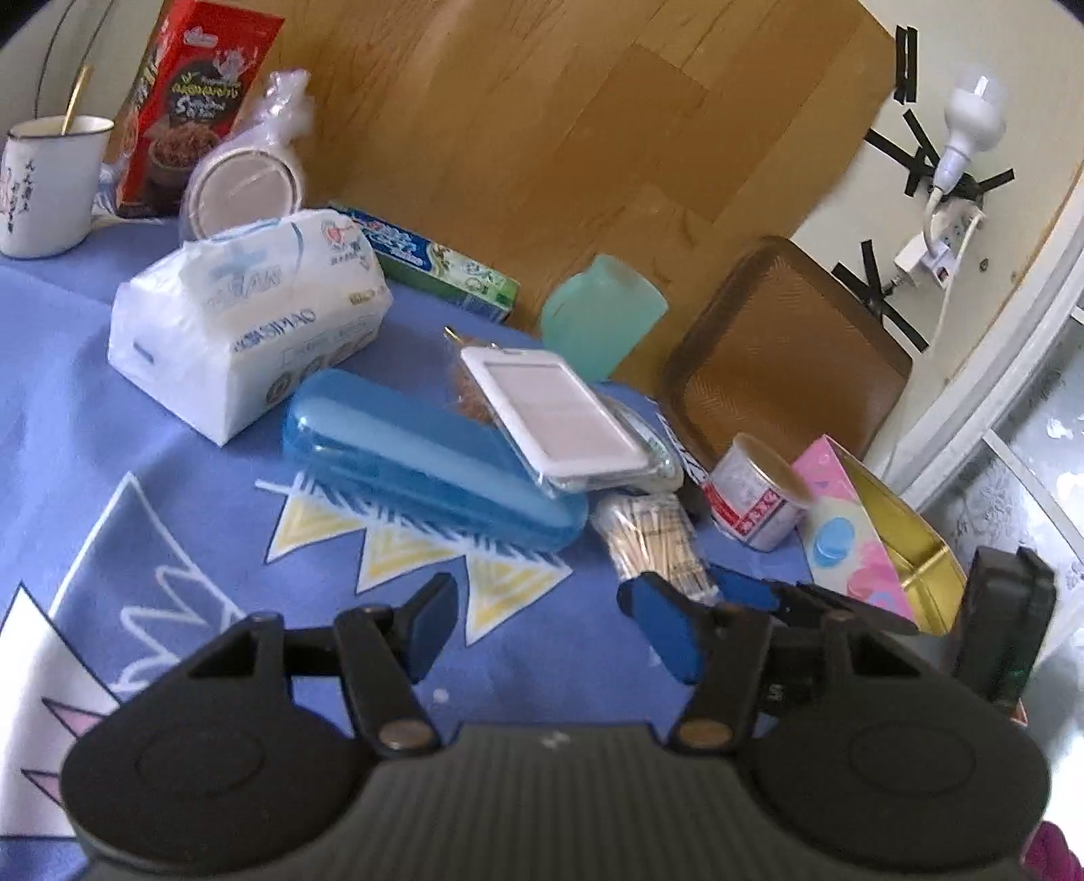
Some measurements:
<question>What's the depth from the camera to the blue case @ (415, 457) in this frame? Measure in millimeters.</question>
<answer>195 mm.</answer>
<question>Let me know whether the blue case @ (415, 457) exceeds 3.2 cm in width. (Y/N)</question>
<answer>Y.</answer>
